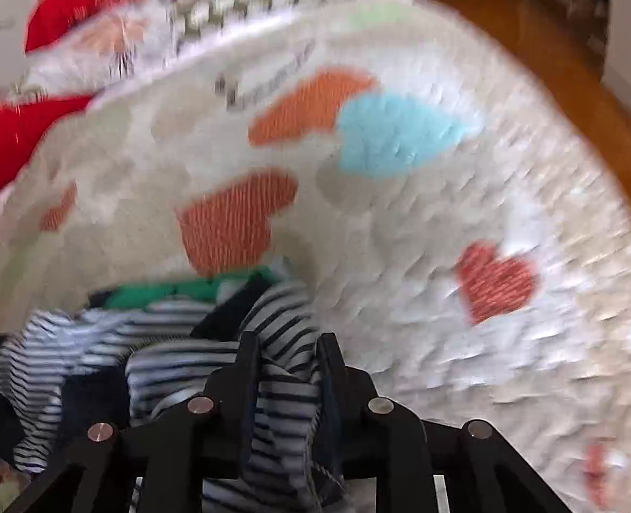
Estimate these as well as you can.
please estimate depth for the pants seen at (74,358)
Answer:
153 mm
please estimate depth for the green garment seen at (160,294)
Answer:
178 mm
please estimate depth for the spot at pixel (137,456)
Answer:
58 mm
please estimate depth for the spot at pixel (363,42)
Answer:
298 mm
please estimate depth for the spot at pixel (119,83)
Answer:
521 mm
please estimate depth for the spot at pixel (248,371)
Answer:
94 mm
